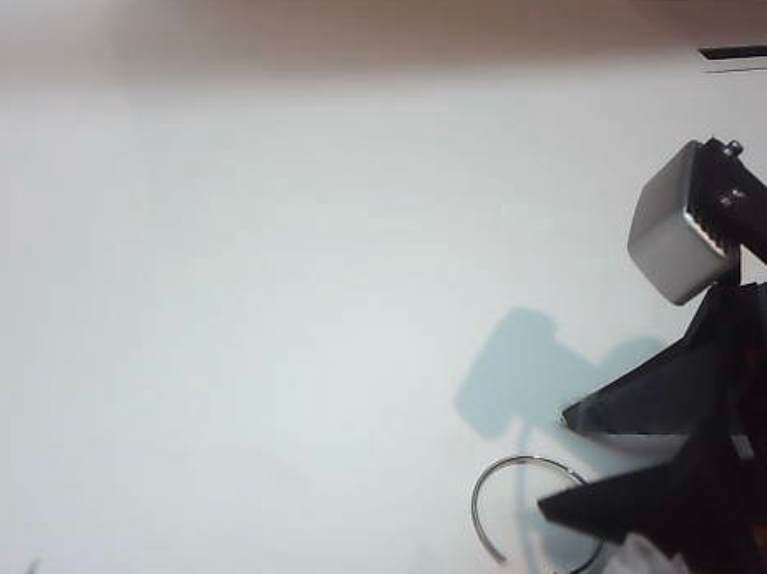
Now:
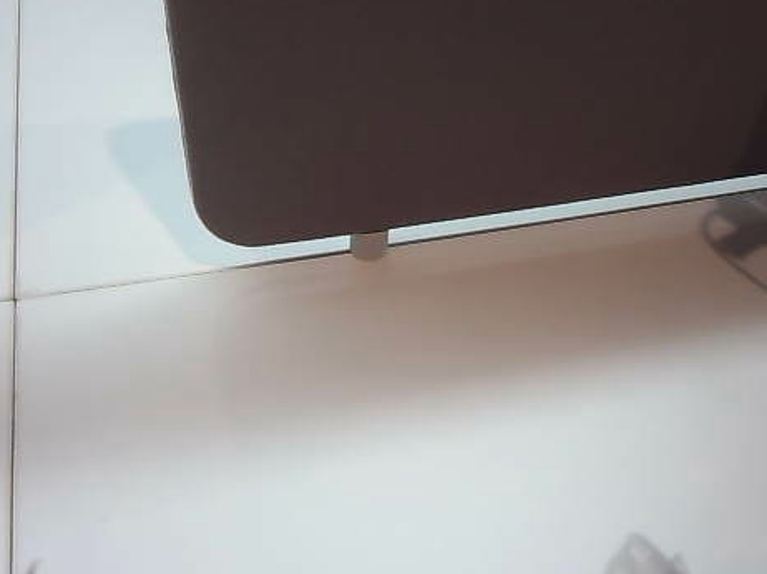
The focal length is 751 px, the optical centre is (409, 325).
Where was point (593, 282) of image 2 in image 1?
[446, 16]
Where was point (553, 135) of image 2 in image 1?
out of view
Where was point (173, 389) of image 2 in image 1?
[67, 50]
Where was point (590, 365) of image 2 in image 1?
[437, 73]
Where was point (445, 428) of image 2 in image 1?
[313, 102]
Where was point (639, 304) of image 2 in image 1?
[483, 35]
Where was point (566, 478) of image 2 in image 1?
[410, 143]
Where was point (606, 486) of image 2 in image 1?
[441, 151]
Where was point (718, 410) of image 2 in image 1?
[534, 112]
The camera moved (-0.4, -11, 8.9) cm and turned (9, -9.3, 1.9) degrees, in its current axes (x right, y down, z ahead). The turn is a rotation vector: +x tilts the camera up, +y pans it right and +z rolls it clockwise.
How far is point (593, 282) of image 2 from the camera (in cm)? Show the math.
In image 1: (446, 16)
Lens distortion: small
Without the rotation = (446, 16) rotated by (-9, 9.3, -1.9) degrees = (557, 139)
Parallax in y = 139 − 282 = -143 px
Pixels from centre = 139 − 325 = -186 px
Depth = (focal length × move down − pixels from centre × move ahead) / parallax = (751 × (-11) − (-186) × 8.9) / (-143) = (-8261 − (-1655.4)) / (-143) = -6605.6 / (-143) = 46.2 cm
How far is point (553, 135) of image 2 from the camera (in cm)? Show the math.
In image 1: out of view, so can't triangulate
Estimated depth ≈ 43.5 cm
